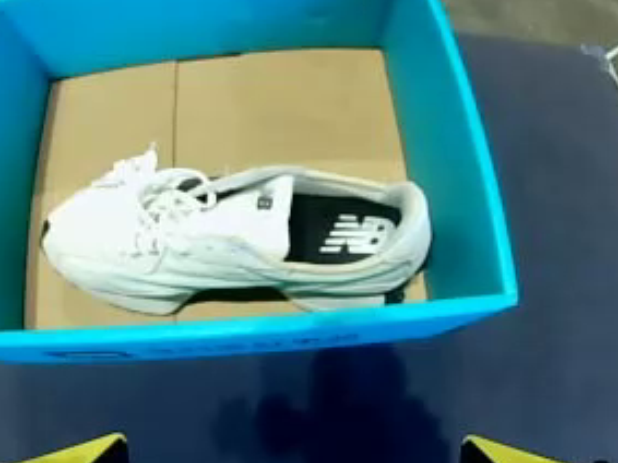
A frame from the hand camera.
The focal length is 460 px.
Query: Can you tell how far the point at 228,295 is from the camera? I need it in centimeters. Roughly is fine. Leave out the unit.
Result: 36
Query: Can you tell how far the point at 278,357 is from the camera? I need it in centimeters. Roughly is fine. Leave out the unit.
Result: 36
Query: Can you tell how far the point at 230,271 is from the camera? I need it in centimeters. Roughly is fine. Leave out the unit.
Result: 28
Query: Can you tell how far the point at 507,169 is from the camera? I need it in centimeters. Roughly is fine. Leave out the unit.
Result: 43
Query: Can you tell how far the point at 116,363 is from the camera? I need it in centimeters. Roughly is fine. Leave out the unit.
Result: 35
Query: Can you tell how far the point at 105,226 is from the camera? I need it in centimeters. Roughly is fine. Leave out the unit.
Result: 30
